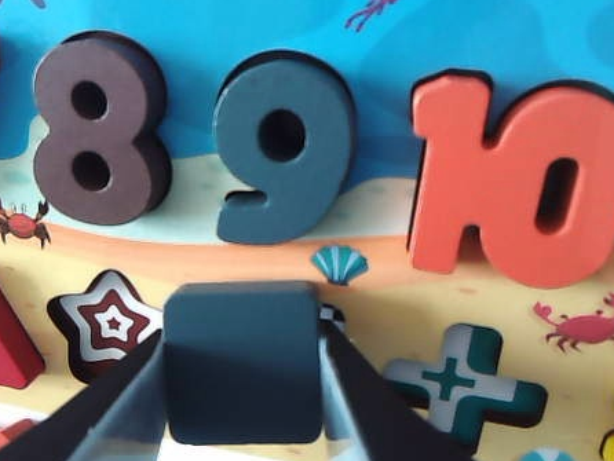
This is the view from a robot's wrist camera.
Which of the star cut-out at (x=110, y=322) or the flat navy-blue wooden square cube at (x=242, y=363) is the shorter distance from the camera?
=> the flat navy-blue wooden square cube
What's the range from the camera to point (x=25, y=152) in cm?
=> 15.1 cm
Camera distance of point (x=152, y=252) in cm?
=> 15.6 cm
